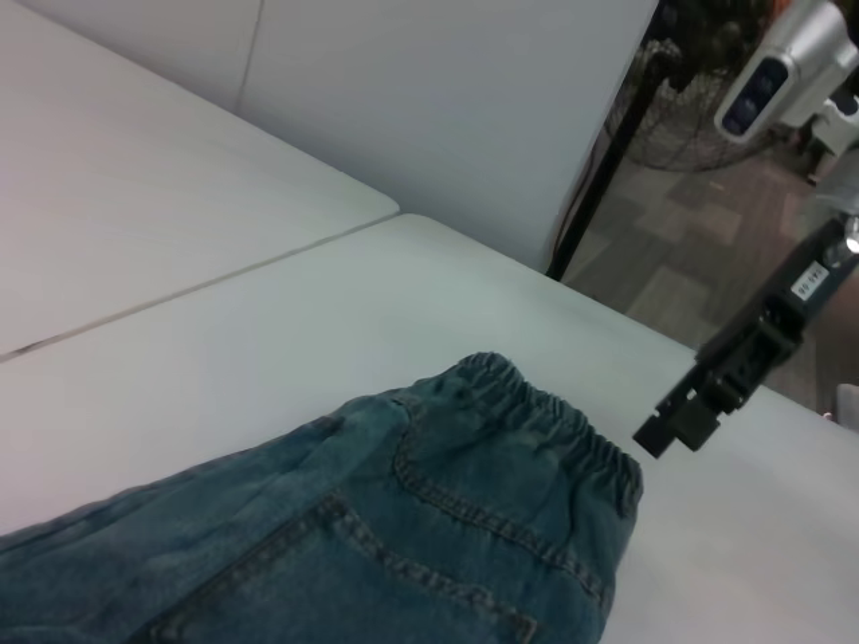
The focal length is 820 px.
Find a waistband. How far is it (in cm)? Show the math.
Location: (536, 415)
Endpoints: (464, 360), (642, 492)
Span in pixels = sqrt((642 - 464)**2 + (492 - 360)**2) = 222 px
Physical span ~ 13.2 cm
Depth = focal length * physical span / span in pixels = 820 * 13.2 / 222 = 48.8 cm
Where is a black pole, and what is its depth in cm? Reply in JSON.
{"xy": [608, 169], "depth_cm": 174.7}
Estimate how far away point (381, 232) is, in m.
0.766
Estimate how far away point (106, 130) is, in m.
0.756
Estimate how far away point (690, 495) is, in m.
0.542
